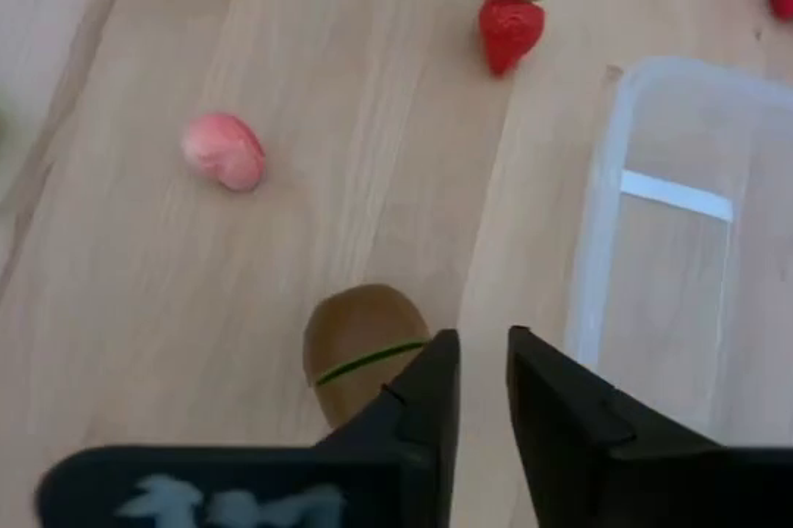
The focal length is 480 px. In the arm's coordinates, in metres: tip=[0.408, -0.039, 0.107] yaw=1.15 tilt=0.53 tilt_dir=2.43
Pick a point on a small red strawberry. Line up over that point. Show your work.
Small red strawberry: at (507, 31)
Where the gripper would land: (415, 343)
Error right in the image ≈ 0.037 m
Error up in the image ≈ 0.142 m
Image right, in the arm's axes = (cos(yaw), sin(yaw)) = (cos(1.15), sin(1.15)) = (0.408, 0.913)
Image up, in the arm's axes = (-sin(yaw), cos(yaw)) = (-0.913, 0.408)
Move = error right × image right + error up × image up = 0.037 × (0.408, 0.913) + 0.142 × (-0.913, 0.408) = (-0.115, 0.092) m
Target = tip + move = (0.408, -0.039) + (-0.115, 0.092) = (0.293, 0.053) m
Distance to move = √((-0.115)² + 0.092²) = 0.147 m
Lined up already (within 0.02 m)? 0.147 ≥ 0.02, so no
